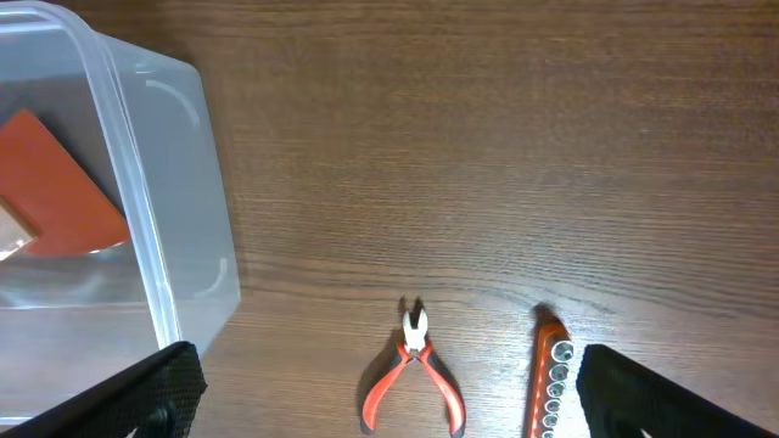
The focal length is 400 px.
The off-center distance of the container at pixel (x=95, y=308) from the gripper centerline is 0.22 meters to the left.
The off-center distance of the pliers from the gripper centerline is 0.02 meters to the right.
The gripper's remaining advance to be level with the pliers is 0.14 meters.
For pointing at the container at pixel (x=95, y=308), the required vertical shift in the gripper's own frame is down.
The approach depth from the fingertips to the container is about 0.16 meters.
